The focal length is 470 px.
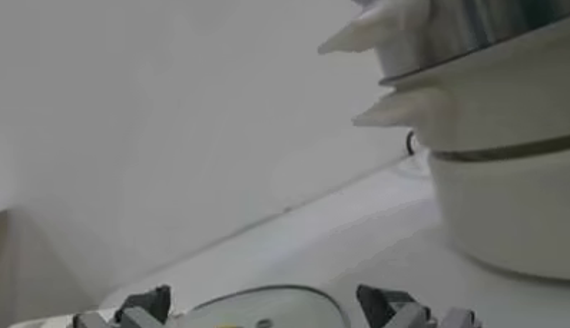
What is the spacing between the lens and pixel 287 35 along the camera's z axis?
754 mm

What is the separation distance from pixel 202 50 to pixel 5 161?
0.36 meters

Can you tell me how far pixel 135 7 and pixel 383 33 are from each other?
1.769 ft

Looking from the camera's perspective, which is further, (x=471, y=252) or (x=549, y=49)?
(x=471, y=252)

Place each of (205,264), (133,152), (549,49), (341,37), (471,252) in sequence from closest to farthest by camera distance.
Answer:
(549,49)
(341,37)
(471,252)
(205,264)
(133,152)

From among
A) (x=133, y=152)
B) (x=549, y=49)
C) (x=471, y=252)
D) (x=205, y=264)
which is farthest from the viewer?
(x=133, y=152)

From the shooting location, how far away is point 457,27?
0.887ft

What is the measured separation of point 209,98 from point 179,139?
0.08 metres

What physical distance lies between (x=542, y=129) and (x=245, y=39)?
0.55 m

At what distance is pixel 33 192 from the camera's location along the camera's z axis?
0.71m

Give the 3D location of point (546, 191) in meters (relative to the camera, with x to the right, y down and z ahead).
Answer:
(0.141, 0.015, 0.268)

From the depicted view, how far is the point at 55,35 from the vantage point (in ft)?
2.29

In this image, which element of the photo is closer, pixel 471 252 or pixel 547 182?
pixel 547 182

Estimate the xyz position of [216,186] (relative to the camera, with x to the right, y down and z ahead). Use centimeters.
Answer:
(-11.2, 3.7, 75.9)

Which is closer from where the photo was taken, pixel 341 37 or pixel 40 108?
pixel 341 37

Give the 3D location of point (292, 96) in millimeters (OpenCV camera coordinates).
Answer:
(10, -107, 764)

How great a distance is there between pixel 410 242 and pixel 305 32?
0.42 meters

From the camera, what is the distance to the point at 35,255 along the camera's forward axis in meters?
0.72

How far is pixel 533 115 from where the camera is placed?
10.27 inches

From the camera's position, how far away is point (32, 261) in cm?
72.3

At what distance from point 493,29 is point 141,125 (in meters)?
0.58

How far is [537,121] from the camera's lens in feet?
0.86

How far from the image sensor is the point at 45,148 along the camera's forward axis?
0.71 m
